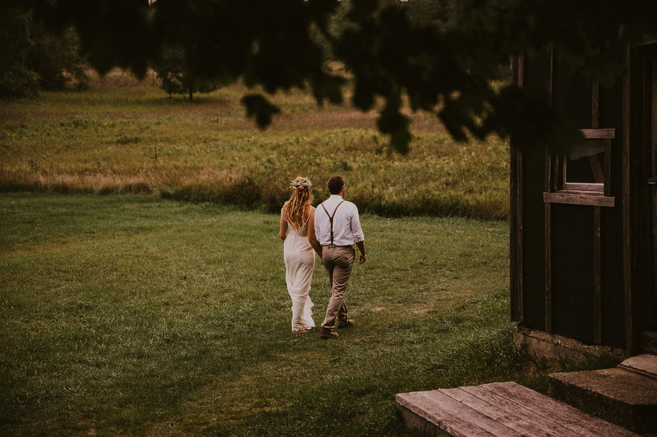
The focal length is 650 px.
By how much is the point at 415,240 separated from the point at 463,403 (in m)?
11.3

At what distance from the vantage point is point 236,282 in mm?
12141

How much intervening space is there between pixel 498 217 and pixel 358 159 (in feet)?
43.5

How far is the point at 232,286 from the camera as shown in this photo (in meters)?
11.8

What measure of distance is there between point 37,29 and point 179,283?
9.99m

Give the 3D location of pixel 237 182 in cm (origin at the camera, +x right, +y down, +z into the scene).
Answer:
(-335, -132, 2405)

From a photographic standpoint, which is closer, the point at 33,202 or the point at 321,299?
the point at 321,299

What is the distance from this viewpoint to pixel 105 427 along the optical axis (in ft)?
19.4

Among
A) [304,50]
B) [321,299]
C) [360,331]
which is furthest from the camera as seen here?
[321,299]

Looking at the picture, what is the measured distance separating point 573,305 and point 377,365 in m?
2.17

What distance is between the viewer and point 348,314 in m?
9.95

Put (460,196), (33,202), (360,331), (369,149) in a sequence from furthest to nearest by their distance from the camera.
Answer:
1. (369,149)
2. (33,202)
3. (460,196)
4. (360,331)

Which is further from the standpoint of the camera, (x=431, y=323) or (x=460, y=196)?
(x=460, y=196)

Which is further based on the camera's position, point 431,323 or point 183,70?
point 431,323

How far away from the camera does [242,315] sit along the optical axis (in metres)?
9.94

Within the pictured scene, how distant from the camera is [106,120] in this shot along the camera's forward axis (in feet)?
193

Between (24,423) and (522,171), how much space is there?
17.6 ft

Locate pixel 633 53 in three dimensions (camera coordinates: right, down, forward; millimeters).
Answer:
(2569, -1395, 5484)

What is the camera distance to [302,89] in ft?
7.37

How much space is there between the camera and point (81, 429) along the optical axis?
5.88 meters

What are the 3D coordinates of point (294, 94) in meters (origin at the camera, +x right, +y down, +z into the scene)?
(-0.12, -0.45, 2.33)

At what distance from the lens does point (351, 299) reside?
10.9m

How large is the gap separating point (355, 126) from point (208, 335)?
41.1 meters
